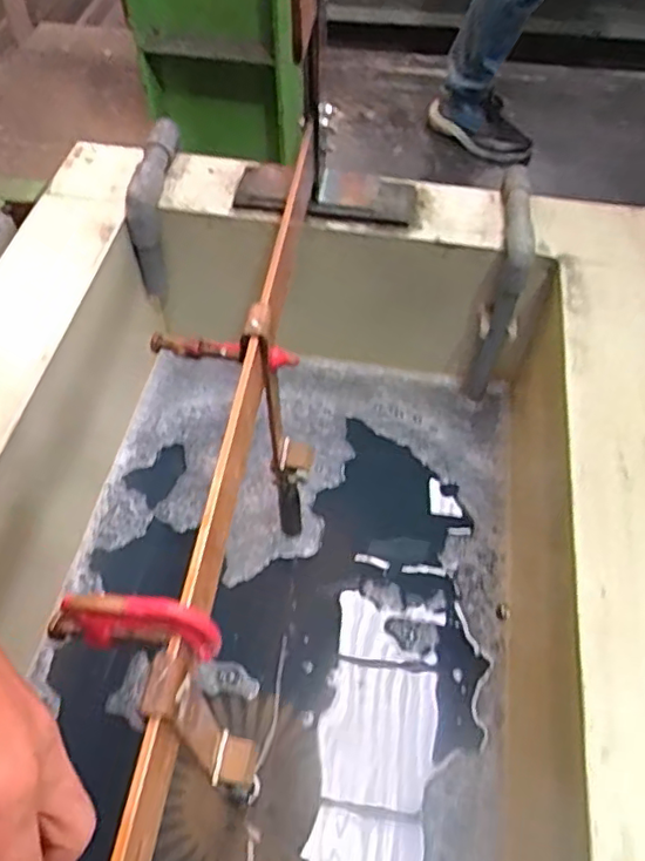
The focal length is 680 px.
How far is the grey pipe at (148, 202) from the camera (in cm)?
83.8
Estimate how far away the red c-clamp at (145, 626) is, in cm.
39.4
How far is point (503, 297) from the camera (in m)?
0.830
